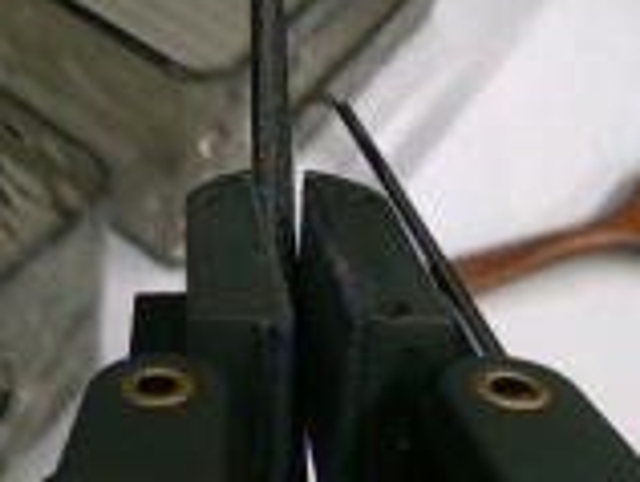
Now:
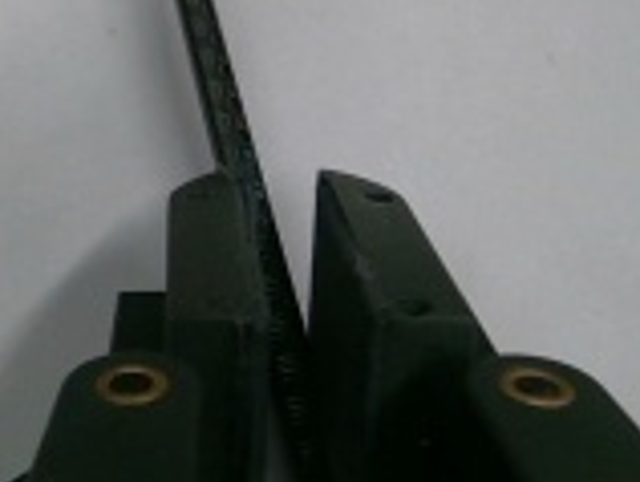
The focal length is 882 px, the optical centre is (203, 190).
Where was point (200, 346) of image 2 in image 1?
on the gripper
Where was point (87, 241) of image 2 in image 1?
out of view
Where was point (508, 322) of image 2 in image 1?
out of view
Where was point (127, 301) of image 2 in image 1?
on the gripper
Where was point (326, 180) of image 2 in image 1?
on the gripper
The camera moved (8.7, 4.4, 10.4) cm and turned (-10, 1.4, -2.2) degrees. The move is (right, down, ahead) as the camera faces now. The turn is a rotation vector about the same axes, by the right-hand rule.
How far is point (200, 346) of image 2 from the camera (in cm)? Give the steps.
Match in image 1: it moves with the camera, so can't triangulate
Depth ≈ 7.3 cm
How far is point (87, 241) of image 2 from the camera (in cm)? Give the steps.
Match in image 1: out of view, so can't triangulate
Depth ≈ 11.8 cm
